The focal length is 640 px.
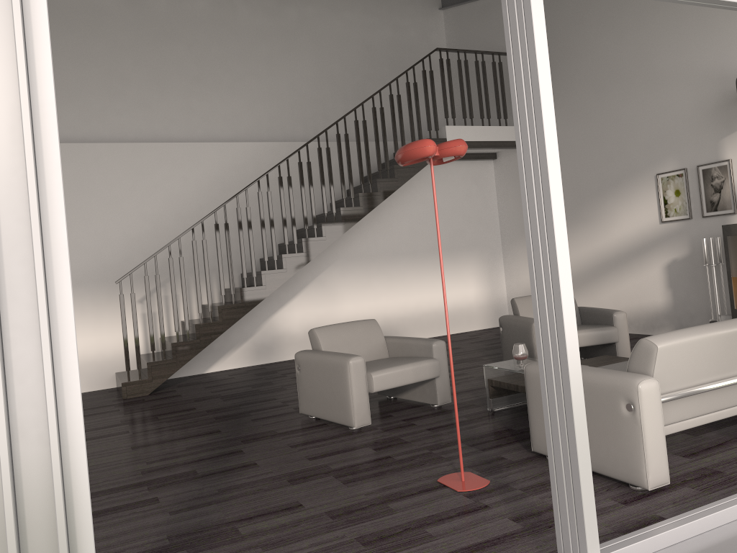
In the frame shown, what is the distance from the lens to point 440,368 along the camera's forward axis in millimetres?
5041

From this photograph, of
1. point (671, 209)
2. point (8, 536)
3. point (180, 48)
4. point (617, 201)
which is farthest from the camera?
point (180, 48)

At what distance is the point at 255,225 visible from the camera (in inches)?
340

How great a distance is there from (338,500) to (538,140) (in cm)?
211

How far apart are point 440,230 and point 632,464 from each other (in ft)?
23.0

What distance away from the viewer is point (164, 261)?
319 inches

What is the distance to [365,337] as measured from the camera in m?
5.41

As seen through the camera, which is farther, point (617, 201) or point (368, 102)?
point (368, 102)

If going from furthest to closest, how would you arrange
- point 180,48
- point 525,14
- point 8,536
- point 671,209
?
point 180,48 → point 671,209 → point 525,14 → point 8,536

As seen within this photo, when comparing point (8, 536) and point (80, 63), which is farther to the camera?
point (80, 63)

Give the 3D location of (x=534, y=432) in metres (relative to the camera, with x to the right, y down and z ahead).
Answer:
(0.94, 1.02, 3.61)

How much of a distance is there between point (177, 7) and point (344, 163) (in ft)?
11.0

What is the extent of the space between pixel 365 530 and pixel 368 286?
21.2ft

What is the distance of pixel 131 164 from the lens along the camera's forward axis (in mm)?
7997

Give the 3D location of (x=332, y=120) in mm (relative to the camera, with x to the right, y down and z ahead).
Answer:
(-575, -2118, 10300)

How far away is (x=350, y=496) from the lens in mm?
3307

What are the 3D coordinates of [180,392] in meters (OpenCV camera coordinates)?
(-2.05, 1.53, 6.94)

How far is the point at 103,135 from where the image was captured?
8.81 meters

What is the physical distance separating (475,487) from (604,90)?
6.40 m

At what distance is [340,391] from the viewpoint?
4662 millimetres

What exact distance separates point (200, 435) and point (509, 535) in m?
2.96

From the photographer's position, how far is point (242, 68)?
31.9 feet

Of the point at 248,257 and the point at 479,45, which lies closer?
the point at 248,257
